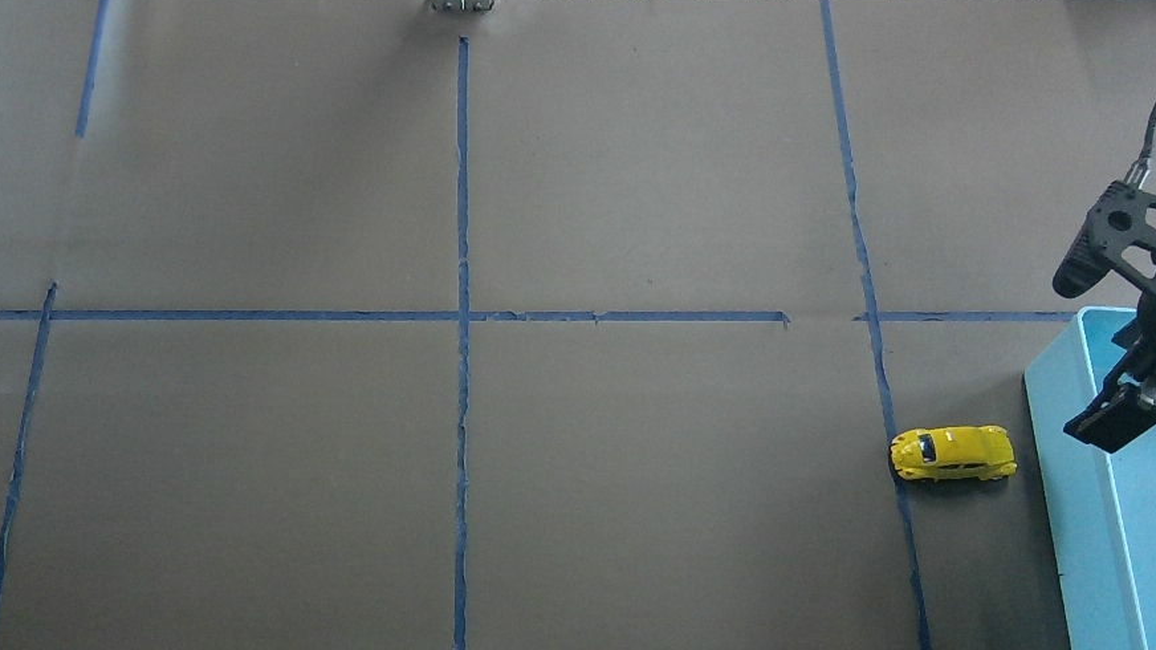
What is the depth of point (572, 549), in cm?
82.0
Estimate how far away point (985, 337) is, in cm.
89.4
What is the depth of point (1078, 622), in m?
0.781
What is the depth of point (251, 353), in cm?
88.9
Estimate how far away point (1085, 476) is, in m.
0.772
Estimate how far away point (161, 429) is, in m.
0.856
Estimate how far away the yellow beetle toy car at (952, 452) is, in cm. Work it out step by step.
Real size ~ 10.6 cm
Edges: (890, 452), (1014, 452)
Apparent size = 1014 - 890 = 124 px
Focal length ~ 930 px
Distance from the camera = focal length * real size / apparent size = 930 * 10.6 / 124 = 79.5 cm
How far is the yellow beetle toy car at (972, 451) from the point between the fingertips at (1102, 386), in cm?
11.3
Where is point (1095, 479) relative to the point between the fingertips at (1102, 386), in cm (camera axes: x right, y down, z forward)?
1.0, 7.4, 2.3
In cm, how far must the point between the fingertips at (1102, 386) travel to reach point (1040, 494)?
13.9
